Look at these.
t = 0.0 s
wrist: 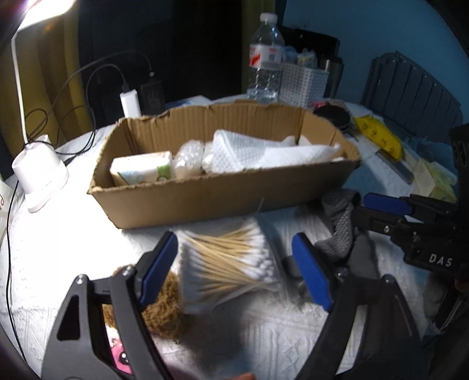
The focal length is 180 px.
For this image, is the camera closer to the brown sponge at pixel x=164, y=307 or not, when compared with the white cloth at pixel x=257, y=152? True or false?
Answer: true
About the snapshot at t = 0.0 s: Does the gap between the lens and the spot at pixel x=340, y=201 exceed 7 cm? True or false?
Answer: true
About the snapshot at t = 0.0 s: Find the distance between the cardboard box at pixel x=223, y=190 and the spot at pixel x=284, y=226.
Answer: ~8.1 cm
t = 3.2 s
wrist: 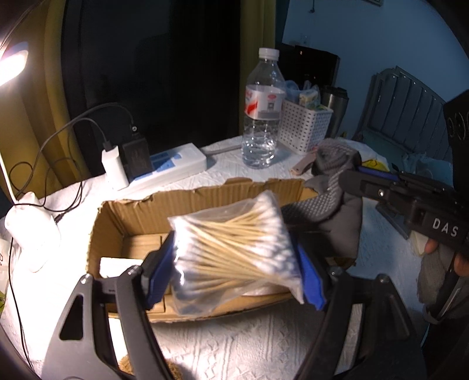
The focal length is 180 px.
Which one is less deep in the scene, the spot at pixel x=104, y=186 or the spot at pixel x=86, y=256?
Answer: the spot at pixel x=86, y=256
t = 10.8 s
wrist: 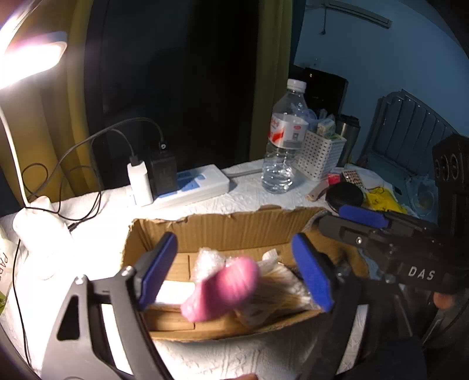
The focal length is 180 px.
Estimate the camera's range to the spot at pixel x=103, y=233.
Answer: ~22.6 cm
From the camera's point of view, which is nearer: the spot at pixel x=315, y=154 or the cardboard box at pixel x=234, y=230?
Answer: the cardboard box at pixel x=234, y=230
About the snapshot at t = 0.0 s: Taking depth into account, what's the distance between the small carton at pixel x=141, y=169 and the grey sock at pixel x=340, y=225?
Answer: ~19.2 cm
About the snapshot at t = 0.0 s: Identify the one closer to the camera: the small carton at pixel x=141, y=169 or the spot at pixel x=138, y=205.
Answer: the spot at pixel x=138, y=205
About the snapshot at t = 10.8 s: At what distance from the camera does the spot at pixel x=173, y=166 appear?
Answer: ~26.3 cm
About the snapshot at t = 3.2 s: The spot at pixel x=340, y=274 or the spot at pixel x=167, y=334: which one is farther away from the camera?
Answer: the spot at pixel x=167, y=334
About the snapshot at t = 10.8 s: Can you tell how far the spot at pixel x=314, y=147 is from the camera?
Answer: ~38.7 cm
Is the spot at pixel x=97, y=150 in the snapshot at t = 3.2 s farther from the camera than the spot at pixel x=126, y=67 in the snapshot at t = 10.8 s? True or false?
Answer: true
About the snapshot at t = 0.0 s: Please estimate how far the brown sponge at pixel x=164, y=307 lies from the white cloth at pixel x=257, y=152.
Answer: ~16.7 cm
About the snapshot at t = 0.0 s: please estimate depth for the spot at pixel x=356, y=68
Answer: ~125.3 cm
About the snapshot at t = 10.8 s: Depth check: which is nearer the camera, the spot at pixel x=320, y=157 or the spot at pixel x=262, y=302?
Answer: the spot at pixel x=262, y=302
